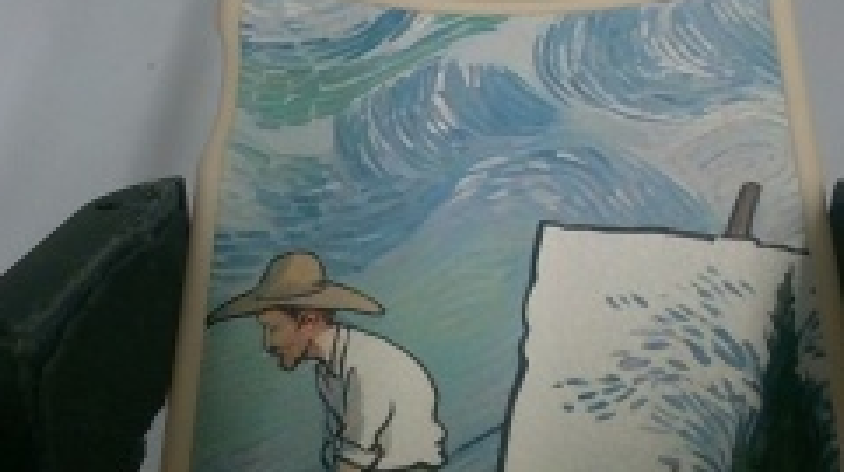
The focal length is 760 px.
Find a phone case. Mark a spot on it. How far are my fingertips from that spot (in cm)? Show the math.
Where the fingertips would meet: at (502, 221), depth ≈ 11.4 cm
Phone case: at (513, 389), depth ≈ 7.9 cm
Forward = object depth − fingertip depth = 7.9 − 11.4 = -3.5 cm
Right of the fingertips ≈ -0.2 cm
Down from the fingertips ≈ 1.5 cm
Straight-line distance = √(forward² + right² + down²) = √((-3.5)² + (-0.2)² + 1.5²) = 3.8 cm
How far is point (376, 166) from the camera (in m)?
0.088
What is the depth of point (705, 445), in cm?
7.8
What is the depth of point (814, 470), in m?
0.077
